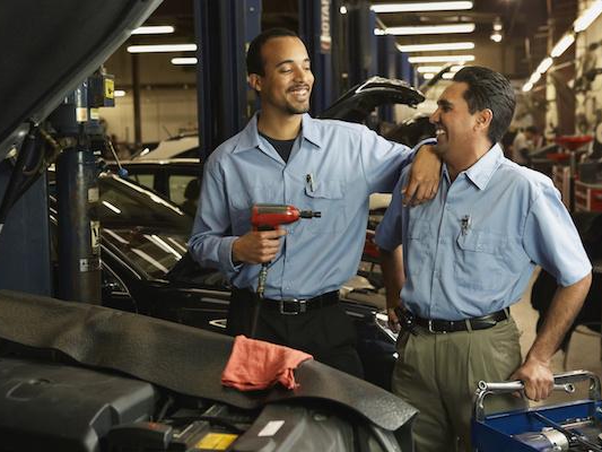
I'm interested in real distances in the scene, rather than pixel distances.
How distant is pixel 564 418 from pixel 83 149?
201 cm

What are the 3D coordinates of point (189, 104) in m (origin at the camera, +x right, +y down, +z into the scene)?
(-3.67, -3.98, 28.93)

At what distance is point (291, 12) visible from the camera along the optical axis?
48.8 feet

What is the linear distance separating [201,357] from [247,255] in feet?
2.79

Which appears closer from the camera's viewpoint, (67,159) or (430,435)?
(430,435)

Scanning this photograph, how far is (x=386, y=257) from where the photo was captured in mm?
3174

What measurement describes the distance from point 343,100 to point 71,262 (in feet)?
5.54

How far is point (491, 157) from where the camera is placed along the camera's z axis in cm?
271

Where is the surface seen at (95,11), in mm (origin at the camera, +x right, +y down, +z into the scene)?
(-410, -427, 1763)

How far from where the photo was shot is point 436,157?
275cm

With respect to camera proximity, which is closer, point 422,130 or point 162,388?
point 162,388

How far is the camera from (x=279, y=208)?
2723mm

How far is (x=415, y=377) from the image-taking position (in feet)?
9.07

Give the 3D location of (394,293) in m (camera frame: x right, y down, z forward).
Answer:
(0.33, 0.24, 3.13)

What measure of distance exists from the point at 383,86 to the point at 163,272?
1.51 metres

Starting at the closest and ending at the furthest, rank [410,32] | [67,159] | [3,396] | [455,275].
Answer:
[3,396], [455,275], [67,159], [410,32]

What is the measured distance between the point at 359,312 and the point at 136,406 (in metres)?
2.43

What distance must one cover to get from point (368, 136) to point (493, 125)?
0.54 meters

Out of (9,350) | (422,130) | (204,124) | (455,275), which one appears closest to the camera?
(9,350)

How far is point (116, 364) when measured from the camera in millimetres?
1959

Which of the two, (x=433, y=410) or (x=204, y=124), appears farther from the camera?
(x=204, y=124)

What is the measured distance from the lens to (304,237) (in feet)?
9.70

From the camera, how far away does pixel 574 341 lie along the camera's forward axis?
6887mm
